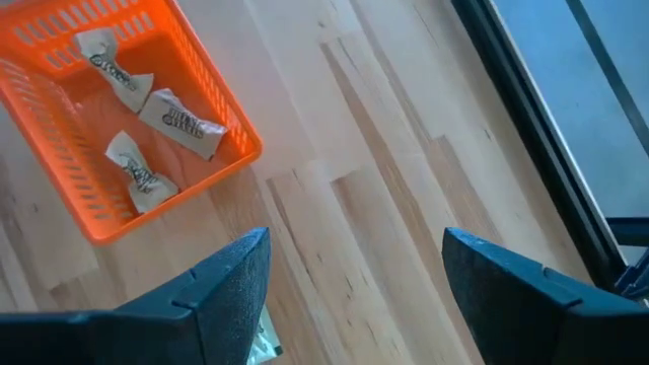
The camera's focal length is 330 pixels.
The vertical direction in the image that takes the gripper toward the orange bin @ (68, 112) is up.
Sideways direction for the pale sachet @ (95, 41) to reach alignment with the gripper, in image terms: right.
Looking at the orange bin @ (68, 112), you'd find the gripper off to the right in this shot.
